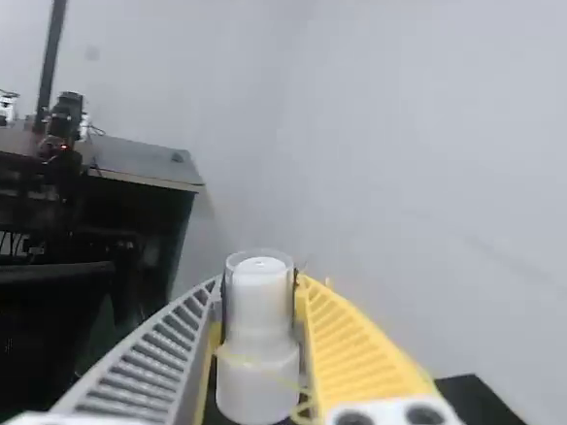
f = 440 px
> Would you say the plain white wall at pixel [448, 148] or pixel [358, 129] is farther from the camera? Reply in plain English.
Pixel [358, 129] sits farther back.
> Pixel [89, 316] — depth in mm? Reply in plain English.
533 mm from the camera.
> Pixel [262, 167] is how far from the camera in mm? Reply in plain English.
Somewhere near 1941 mm.
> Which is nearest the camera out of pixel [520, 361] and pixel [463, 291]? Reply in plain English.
The closer one is pixel [520, 361].
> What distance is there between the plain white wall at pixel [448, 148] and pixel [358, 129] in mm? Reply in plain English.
Approximately 377 mm.
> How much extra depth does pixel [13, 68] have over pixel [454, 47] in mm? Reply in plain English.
Roughly 755 mm farther from the camera.
